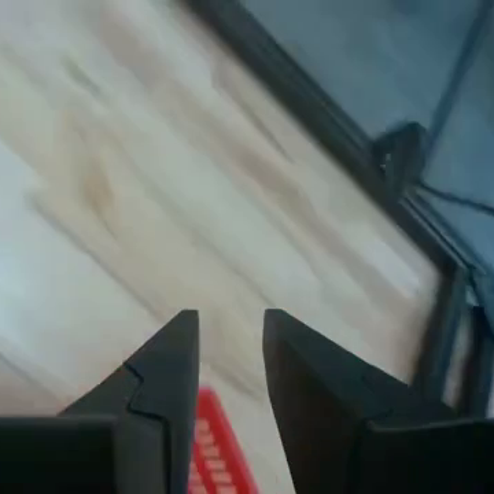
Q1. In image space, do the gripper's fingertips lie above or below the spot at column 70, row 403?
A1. above

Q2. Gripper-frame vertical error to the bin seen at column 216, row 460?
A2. 13.0 cm down

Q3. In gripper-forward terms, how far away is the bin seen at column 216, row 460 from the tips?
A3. 8.4 cm

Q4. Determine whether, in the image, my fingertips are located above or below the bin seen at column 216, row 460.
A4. above

